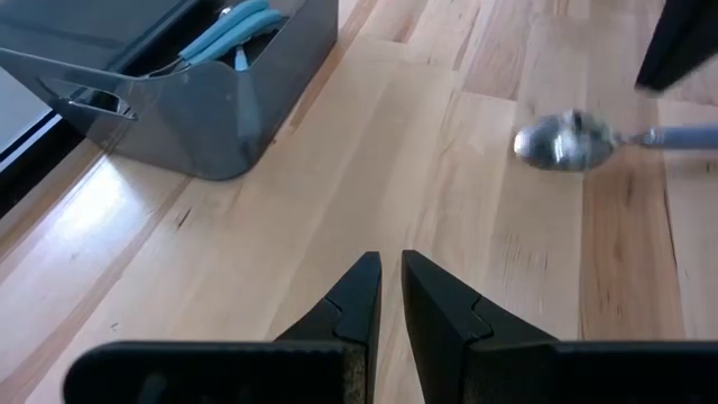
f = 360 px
sideways move needed to align with the spoon @ x=569, y=144? Roughly is fine.
Answer:
About 11 cm right.
sideways move needed to align with the grey bin @ x=200, y=121? Roughly is fine.
Answer:
About 9 cm left.
How much does the wrist need to advance for the fingertips to be even with the spoon @ x=569, y=144? Roughly is fine.
Answer:
Around 12 cm forward.
Would the grey bin @ x=200, y=121 remain out ahead of the end effector after it moves 5 cm forward?
Answer:
yes
